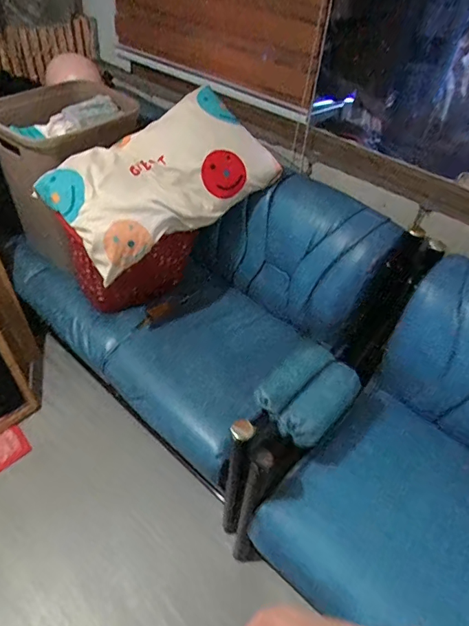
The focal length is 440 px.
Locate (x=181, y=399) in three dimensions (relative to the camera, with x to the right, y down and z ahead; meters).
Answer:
(-0.151, 0.247, 1.272)

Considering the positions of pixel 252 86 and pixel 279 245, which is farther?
pixel 252 86

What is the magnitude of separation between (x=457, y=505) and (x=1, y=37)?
2.181 meters

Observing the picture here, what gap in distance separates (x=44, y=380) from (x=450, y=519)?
1.425 meters

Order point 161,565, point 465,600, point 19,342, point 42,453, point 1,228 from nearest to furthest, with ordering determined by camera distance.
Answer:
point 465,600 < point 161,565 < point 42,453 < point 19,342 < point 1,228

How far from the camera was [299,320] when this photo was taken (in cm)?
141.1

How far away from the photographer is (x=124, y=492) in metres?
1.419

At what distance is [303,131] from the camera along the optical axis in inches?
57.36

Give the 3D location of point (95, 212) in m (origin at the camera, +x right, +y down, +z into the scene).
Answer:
(-0.368, -0.264, 1.171)

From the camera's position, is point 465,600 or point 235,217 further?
point 235,217

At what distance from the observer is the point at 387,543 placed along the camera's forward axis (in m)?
1.077

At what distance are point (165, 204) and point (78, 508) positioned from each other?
960mm

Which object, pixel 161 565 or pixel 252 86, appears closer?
pixel 161 565

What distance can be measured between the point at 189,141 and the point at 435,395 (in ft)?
3.276

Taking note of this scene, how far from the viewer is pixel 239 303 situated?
1542 mm

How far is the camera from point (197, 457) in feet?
4.051

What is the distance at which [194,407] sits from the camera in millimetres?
1254

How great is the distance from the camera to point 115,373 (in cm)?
135.2

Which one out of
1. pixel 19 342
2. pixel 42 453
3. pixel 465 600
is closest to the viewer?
pixel 465 600

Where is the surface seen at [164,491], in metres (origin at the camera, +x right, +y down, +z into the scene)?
(-0.228, 0.578, 1.437)

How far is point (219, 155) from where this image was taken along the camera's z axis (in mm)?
1255

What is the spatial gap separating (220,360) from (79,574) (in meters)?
0.720

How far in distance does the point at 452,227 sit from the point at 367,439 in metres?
0.628
